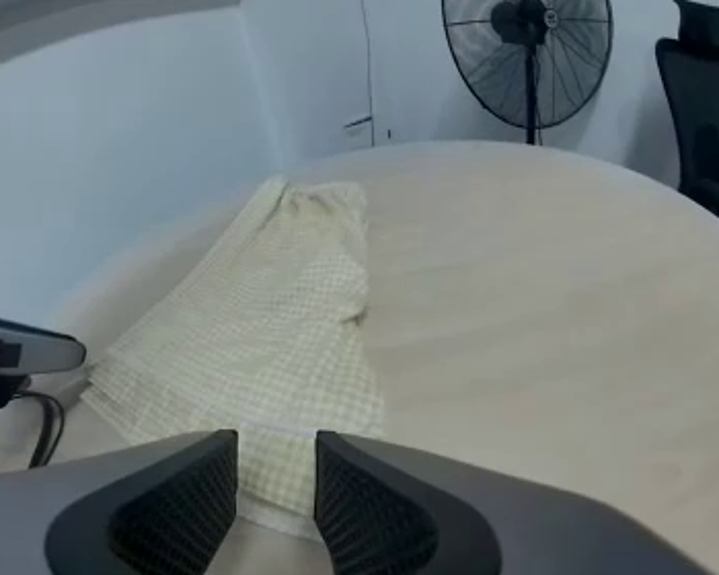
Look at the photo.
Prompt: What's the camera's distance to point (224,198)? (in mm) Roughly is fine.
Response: The distance from the camera to point (224,198) is 609 millimetres.

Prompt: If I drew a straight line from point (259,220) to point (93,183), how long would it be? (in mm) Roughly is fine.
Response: Going straight from point (259,220) to point (93,183) covers 717 millimetres.

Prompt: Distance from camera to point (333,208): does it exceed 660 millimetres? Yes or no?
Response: no

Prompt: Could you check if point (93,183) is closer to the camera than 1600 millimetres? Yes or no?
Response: yes

